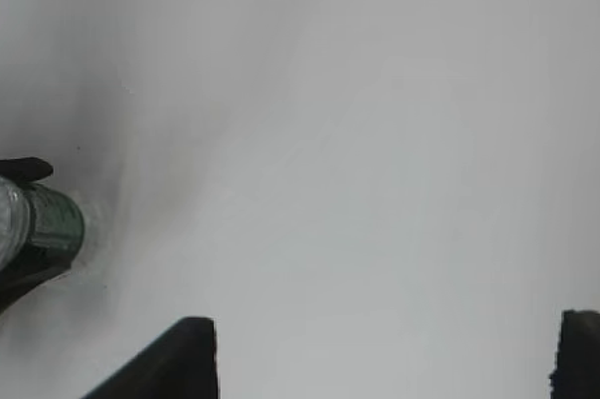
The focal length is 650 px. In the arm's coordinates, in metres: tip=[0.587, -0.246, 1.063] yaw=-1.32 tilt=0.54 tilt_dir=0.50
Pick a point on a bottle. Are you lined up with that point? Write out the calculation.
Bottle: pixel (24, 226)
Where the gripper would land: (447, 310)
Gap right in the picture ≈ -0.218 m
Gap up in the picture ≈ 0.049 m
Picture right, in the arm's axes = (cos(yaw), sin(yaw)) = (cos(-1.32), sin(-1.32)) = (0.248, -0.969)
Picture up, in the arm's axes = (-sin(yaw), cos(yaw)) = (0.969, 0.248)
Move = gap right × picture right + gap up × picture up = -0.218 × (0.248, -0.969) + 0.049 × (0.969, 0.248) = (-0.007, 0.223) m
New position = tip + move = (0.587, -0.246) + (-0.007, 0.223) = (0.580, -0.023) m
Length of the move = √((-0.007)² + 0.223²) = 0.223 m
Lined up (within 0.02 m)? 0.223 ≥ 0.02, so no
